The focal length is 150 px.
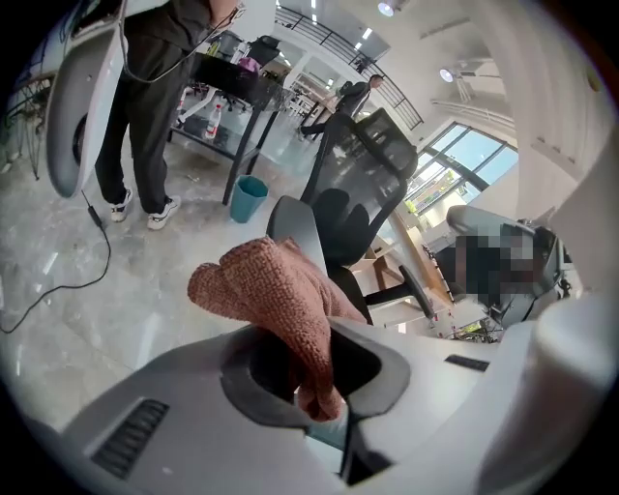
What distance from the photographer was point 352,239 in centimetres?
68.8

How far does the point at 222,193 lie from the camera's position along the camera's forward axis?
1.058m

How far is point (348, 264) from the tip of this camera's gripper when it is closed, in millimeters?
712

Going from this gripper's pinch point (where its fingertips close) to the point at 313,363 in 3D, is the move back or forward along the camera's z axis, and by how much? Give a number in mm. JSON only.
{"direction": "back", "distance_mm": 44}

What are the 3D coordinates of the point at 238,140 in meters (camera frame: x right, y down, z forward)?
(-0.552, -0.830, 0.937)

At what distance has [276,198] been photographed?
1395 millimetres

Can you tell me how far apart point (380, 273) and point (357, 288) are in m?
1.329

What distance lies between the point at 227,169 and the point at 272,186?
1.552 feet

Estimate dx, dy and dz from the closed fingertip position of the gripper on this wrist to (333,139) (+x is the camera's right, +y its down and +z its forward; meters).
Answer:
(0.084, -0.455, 0.366)

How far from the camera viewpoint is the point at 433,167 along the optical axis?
12.160 feet

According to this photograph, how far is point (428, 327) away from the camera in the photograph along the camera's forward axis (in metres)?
2.180

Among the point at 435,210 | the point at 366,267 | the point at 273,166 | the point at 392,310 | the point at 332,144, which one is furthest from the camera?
the point at 435,210

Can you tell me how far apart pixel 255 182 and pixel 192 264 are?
2.218ft

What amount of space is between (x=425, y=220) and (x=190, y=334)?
512.0 cm

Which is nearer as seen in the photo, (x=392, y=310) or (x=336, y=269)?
(x=336, y=269)

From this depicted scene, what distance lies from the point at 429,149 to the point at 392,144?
6.242 metres

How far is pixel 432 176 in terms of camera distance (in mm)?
3671

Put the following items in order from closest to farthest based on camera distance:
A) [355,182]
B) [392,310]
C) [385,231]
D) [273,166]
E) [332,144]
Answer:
[332,144] → [355,182] → [273,166] → [392,310] → [385,231]

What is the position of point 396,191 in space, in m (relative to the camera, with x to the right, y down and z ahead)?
(0.444, -0.277, 0.656)

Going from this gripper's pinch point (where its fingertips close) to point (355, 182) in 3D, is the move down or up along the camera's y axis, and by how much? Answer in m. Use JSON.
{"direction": "up", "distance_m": 0.326}

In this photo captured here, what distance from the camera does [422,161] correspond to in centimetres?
413.6

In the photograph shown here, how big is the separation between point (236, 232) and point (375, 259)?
51.24 inches

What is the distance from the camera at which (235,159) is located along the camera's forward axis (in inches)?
30.05

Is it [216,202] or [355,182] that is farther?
[216,202]

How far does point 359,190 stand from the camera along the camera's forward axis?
60.0 centimetres

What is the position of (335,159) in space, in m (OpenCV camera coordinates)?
(0.102, -0.339, 0.514)

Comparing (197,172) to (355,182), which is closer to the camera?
(355,182)
